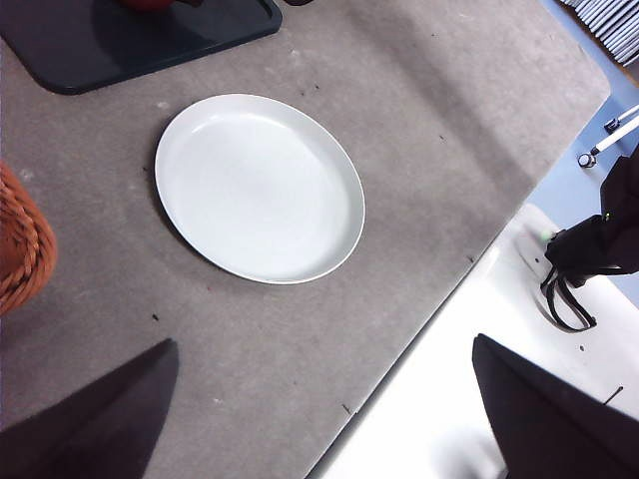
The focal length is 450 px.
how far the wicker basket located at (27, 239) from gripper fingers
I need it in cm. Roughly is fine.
Roughly 21 cm.
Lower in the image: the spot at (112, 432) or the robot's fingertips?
The spot at (112, 432).
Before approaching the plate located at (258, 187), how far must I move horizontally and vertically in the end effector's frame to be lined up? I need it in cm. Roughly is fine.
6 cm to the left, 3 cm down.
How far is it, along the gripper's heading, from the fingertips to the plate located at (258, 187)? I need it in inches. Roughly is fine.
Roughly 11 in.
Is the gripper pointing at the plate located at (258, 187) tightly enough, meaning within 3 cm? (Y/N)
N.
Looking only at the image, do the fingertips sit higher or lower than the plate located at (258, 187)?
Lower.
